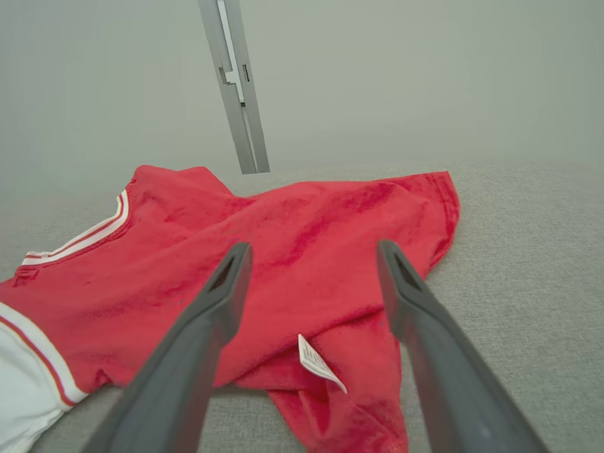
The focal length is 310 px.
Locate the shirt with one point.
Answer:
(252, 264)

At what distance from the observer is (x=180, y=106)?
0.740 metres

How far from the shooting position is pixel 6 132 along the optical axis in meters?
0.799

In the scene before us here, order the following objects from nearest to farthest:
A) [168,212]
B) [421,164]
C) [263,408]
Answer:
1. [263,408]
2. [168,212]
3. [421,164]

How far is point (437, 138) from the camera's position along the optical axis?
2.438ft

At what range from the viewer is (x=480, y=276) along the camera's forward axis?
0.249m

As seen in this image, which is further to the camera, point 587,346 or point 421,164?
point 421,164

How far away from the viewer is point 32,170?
856mm

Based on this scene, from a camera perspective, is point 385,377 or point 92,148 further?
point 92,148

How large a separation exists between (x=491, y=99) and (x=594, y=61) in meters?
0.218

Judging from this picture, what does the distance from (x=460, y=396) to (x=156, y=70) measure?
2.738 feet

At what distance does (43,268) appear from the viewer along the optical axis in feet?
0.985

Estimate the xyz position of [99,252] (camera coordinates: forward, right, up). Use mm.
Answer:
(308, -204, -26)

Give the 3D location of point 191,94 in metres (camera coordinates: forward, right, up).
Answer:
(0.724, -0.260, 0.312)

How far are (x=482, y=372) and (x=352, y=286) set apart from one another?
0.505 feet

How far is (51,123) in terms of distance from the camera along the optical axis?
781 millimetres

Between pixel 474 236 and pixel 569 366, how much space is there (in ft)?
0.426

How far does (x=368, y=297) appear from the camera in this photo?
20.4 centimetres
